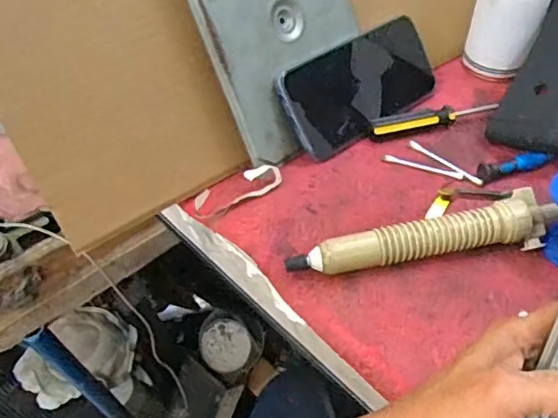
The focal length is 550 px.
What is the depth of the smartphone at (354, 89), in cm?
49.4
